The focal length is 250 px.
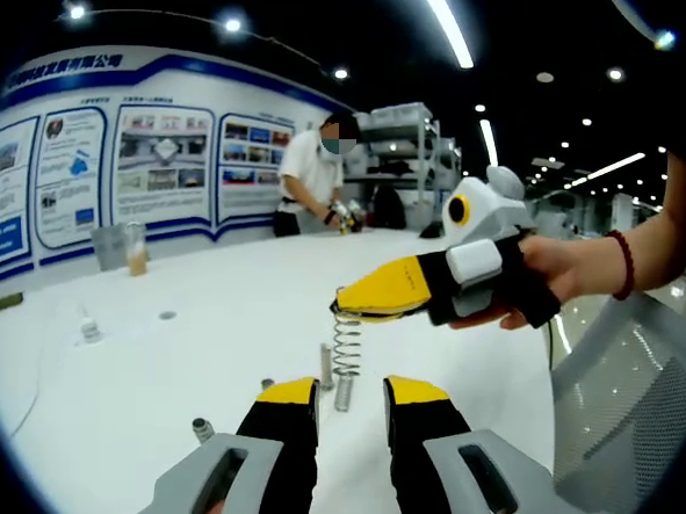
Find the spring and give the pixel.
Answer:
(345, 347)

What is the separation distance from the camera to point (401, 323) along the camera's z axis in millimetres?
406

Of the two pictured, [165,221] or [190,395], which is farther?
[165,221]

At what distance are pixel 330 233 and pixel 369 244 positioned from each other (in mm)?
425

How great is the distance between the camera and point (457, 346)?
0.32 meters

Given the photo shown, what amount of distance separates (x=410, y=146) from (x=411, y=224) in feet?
6.23

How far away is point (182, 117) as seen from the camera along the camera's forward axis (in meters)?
1.56

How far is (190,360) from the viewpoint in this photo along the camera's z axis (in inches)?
10.54

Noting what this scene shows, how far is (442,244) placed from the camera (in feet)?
4.25

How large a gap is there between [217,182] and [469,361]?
236.5cm

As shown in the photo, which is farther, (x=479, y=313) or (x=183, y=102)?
(x=183, y=102)

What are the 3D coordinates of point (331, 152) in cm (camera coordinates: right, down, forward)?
(-7.6, -67.9, 149.7)

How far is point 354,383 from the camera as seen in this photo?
0.26m

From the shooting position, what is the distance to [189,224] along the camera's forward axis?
1.89m

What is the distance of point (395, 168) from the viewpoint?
7.358 ft

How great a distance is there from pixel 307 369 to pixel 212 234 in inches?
86.89

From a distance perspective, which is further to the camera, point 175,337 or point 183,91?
point 183,91

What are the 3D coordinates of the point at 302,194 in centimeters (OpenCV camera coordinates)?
(-24.0, -37.1, 140.7)

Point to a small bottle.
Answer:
(88, 327)
